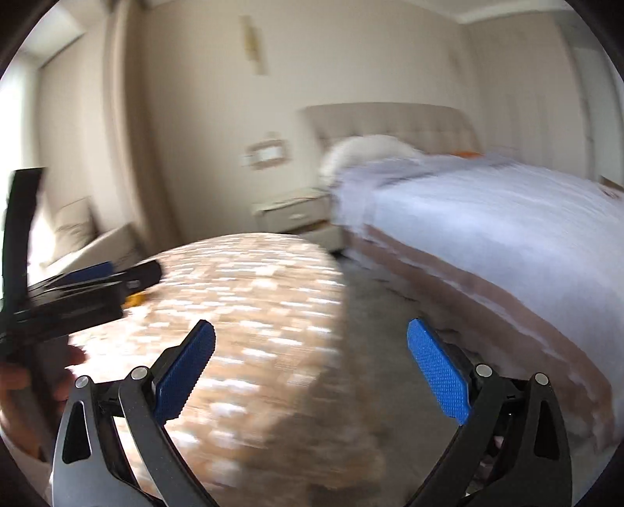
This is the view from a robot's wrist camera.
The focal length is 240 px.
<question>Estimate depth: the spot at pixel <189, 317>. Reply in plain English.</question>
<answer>Roughly 0.33 meters.</answer>
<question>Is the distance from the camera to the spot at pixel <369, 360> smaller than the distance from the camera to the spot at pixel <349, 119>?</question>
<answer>yes</answer>
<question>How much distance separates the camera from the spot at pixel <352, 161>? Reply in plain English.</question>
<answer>I'd say 1.46 meters.</answer>
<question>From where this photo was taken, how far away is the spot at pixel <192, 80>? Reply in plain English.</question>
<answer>I'd estimate 1.20 meters.</answer>
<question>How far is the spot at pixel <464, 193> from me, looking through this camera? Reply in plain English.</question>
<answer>Maybe 0.76 meters.</answer>
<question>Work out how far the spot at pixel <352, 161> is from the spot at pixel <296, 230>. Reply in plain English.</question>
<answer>~0.58 meters</answer>
